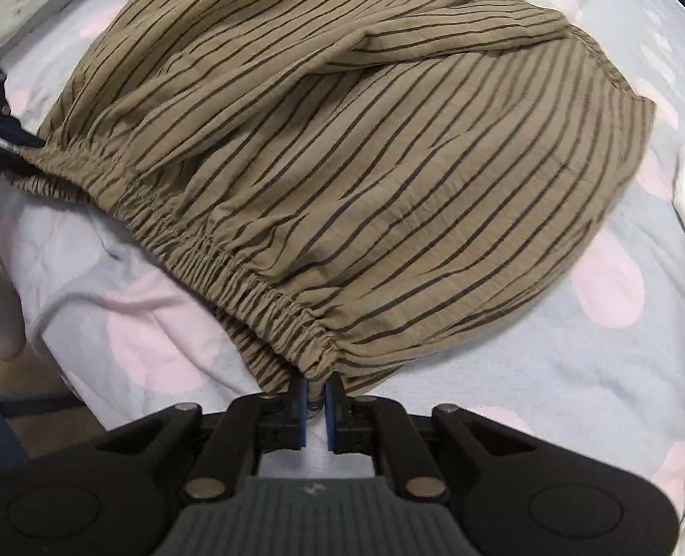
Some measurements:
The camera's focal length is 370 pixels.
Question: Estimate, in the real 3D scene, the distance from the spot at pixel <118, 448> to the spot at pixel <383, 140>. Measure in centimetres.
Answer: Around 18.1 cm

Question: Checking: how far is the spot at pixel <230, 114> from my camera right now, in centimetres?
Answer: Around 17.5 cm

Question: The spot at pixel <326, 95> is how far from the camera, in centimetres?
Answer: Around 19.3 cm

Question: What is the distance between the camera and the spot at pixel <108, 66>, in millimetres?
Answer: Around 178 mm

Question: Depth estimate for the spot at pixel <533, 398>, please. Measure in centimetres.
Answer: Around 17.8 cm

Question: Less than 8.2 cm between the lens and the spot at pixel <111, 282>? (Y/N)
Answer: N

